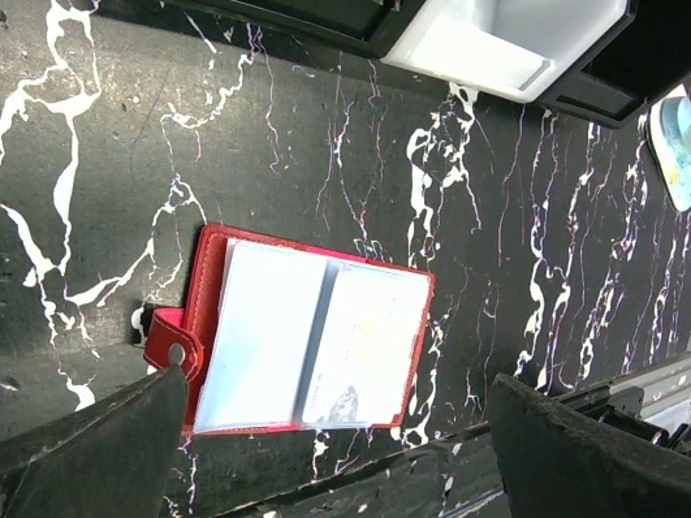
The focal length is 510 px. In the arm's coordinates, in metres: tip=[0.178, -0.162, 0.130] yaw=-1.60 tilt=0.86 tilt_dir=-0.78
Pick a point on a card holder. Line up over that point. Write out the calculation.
Card holder: at (181, 335)
Spot straight below the gripper: (186, 303)
Error right in the image ≈ -0.014 m
Error up in the image ≈ -0.004 m
Image right, in the arm's axes = (cos(yaw), sin(yaw)) = (cos(-1.60), sin(-1.60)) = (-0.029, -1.000)
Image up, in the arm's axes = (-sin(yaw), cos(yaw)) = (1.000, -0.029)
Move = error right · image right + error up · image up = -0.014 · (-0.029, -1.000) + (-0.004) · (1.000, -0.029) = (-0.004, 0.014) m
Goal = tip + move = (0.178, -0.162) + (-0.004, 0.014) = (0.174, -0.148) m
Length of the move = √((-0.004)² + 0.014²) = 0.015 m
Lined up before the move (within 0.02 m)? 0.015 < 0.02, so yes
